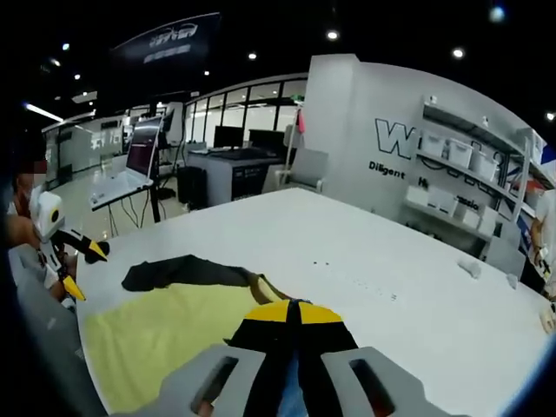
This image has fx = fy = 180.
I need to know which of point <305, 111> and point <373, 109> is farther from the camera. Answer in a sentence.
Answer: Point <305, 111> sits farther back.
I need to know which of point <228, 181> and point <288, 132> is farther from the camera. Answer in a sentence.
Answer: Point <288, 132> sits farther back.
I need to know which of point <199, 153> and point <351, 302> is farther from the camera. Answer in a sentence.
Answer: Point <199, 153> sits farther back.
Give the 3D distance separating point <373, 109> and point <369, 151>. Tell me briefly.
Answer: About 0.63 meters, straight-line.
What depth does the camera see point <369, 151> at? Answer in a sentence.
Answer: The depth is 2.25 meters.
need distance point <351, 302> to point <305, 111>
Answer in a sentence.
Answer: The distance is about 2.69 meters.
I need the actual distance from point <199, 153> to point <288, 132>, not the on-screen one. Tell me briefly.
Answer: Best guess: 1.36 meters.
